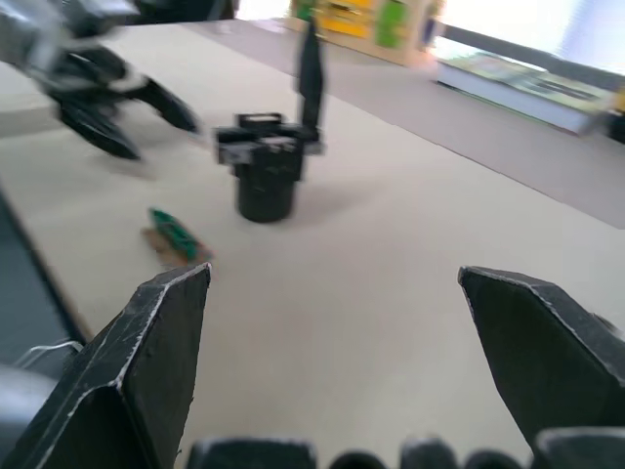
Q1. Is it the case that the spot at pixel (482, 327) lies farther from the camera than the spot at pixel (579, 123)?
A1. no

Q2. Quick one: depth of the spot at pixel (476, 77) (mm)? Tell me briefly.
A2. From the viewpoint of this photo, the spot at pixel (476, 77) is 614 millimetres away.

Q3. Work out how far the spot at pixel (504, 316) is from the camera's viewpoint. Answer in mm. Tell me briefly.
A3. The camera sees the spot at pixel (504, 316) at a depth of 84 millimetres.

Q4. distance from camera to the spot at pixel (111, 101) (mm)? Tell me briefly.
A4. Looking through the camera, the spot at pixel (111, 101) is about 333 millimetres away.

